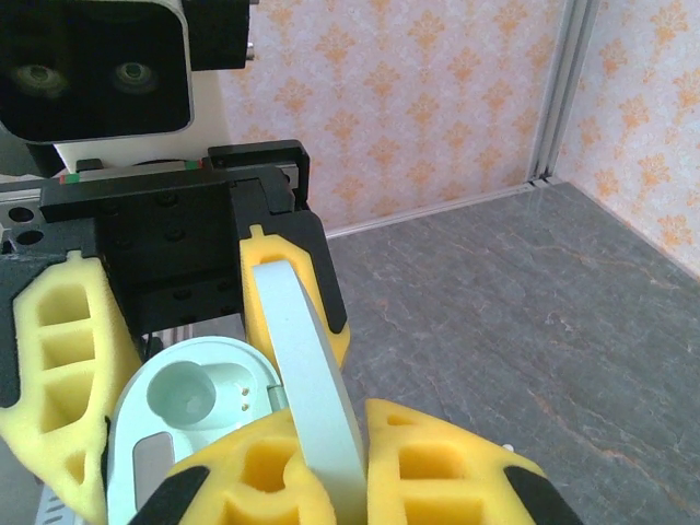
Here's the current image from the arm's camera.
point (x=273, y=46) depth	60.2 cm
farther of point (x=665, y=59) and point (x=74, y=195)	point (x=665, y=59)
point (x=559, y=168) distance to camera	84.2 cm
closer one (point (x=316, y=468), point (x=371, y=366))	point (x=316, y=468)
